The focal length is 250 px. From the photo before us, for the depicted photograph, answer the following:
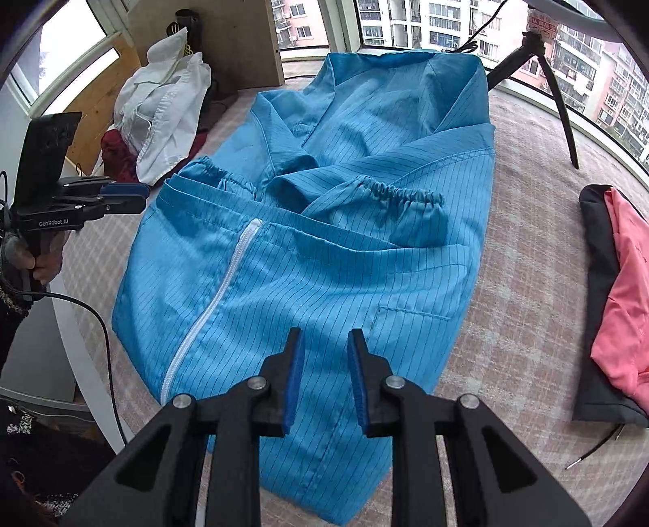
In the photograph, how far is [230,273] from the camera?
170 mm

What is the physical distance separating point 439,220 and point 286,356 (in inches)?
4.76

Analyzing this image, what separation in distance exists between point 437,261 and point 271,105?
0.957ft

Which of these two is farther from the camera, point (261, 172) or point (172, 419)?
point (261, 172)

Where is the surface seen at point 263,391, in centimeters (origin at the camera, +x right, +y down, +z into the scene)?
(-2.0, 4.0, 7.2)

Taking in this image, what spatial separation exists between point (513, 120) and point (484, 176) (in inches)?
7.80

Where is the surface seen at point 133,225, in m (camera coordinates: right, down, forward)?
(-0.297, -0.068, 0.295)

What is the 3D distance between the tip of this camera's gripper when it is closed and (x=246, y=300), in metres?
0.064

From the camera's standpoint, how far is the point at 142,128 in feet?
0.998

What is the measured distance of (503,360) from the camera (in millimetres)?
146

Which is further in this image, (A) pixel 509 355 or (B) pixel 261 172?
(B) pixel 261 172

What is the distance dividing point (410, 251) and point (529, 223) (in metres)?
0.156

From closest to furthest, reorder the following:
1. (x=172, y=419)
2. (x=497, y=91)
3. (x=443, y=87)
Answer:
(x=172, y=419) < (x=443, y=87) < (x=497, y=91)

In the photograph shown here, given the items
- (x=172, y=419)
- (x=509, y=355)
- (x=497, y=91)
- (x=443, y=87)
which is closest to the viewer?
(x=172, y=419)

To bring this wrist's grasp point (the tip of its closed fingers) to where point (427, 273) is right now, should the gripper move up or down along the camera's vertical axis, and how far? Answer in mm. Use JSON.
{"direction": "up", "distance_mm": 34}

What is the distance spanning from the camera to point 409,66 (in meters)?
0.245

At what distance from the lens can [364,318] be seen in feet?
0.437

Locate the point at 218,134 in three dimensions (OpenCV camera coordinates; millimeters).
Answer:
(-176, -219, 334)

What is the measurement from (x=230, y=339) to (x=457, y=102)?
0.297m

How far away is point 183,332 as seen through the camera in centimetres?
15.6

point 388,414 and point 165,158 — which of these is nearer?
point 388,414

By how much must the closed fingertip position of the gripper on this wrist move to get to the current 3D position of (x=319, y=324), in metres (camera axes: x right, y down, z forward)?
(-0.005, -0.006, 0.009)

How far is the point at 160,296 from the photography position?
17.3 cm

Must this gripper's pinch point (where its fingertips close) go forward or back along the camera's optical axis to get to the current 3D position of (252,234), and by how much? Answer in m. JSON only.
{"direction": "forward", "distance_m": 0.044}

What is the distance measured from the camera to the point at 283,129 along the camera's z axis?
0.850 ft

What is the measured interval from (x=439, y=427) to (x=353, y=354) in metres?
0.046

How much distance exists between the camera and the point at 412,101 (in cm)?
23.1
